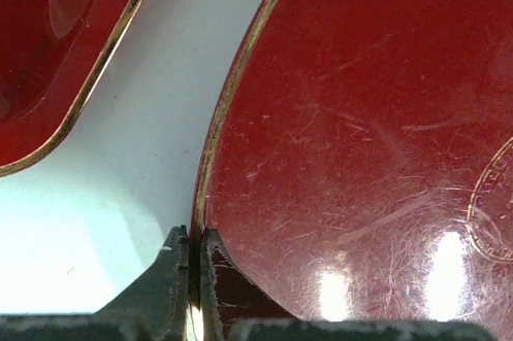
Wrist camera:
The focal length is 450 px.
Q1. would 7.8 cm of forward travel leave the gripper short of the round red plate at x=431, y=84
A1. no

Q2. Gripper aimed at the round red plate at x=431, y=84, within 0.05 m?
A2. no

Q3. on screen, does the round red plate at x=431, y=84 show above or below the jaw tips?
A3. above

